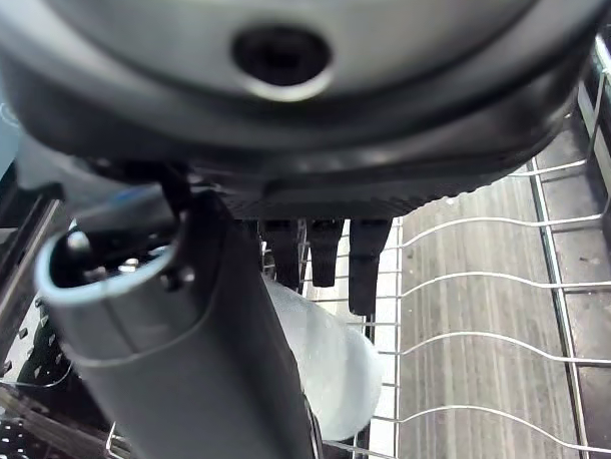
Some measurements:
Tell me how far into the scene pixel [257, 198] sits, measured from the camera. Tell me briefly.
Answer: Close to 72 mm.
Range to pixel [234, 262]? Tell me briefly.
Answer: About 63 mm from the camera.
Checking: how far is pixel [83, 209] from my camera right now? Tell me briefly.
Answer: Its depth is about 54 mm.
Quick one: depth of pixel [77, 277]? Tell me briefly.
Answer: Close to 54 mm.
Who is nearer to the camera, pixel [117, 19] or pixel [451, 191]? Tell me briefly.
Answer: Looks like pixel [117, 19].
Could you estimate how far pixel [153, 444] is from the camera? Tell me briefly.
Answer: About 59 mm.
